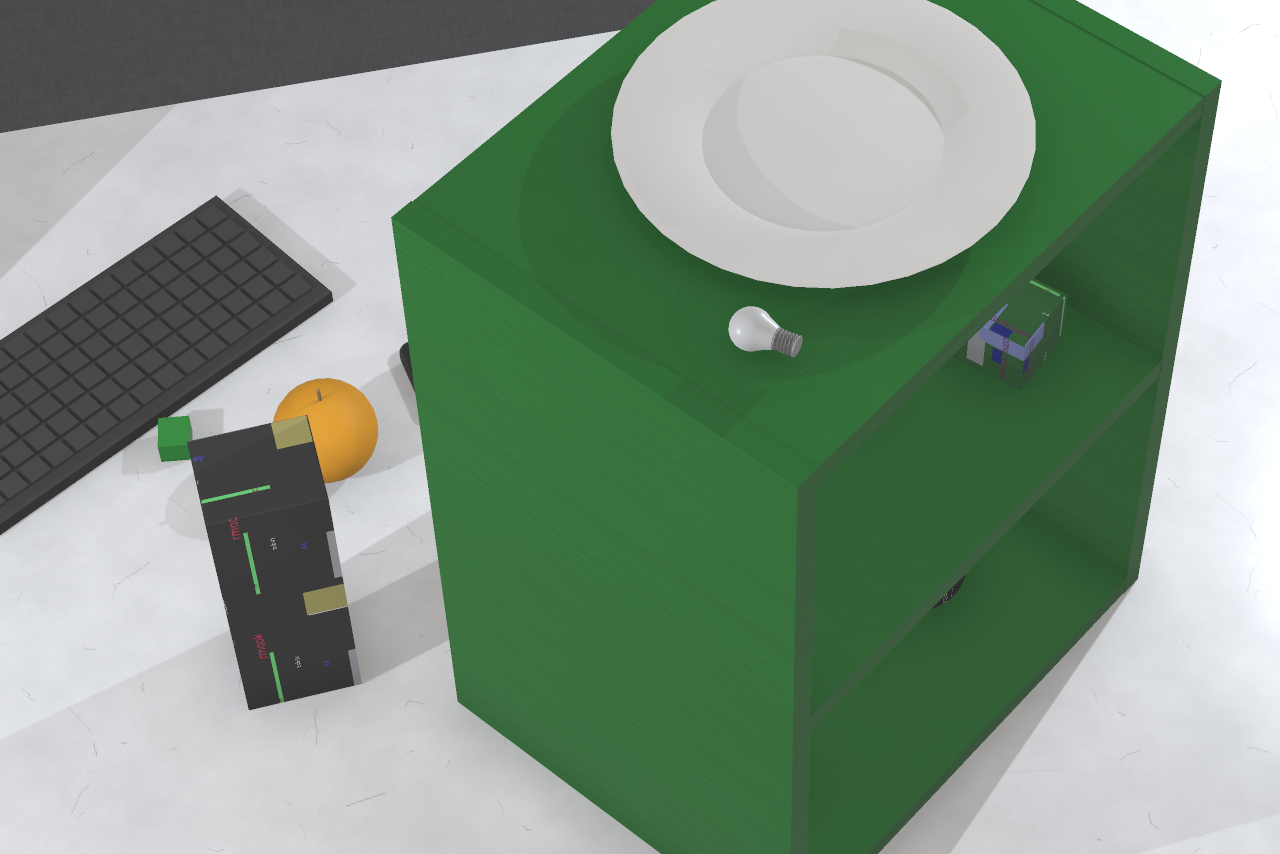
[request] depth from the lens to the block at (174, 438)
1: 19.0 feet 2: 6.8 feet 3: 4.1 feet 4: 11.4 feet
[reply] 2: 6.8 feet
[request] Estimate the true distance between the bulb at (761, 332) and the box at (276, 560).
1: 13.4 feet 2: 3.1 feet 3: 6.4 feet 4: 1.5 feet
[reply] 4: 1.5 feet
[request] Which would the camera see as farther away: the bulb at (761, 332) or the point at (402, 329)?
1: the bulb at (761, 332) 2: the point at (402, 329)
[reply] 2: the point at (402, 329)
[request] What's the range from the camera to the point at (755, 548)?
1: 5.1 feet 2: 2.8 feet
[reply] 1: 5.1 feet
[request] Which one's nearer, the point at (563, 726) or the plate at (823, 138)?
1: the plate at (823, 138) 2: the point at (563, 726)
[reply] 1: the plate at (823, 138)
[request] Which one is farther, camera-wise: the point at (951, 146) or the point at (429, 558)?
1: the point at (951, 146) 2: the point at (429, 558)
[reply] 2: the point at (429, 558)
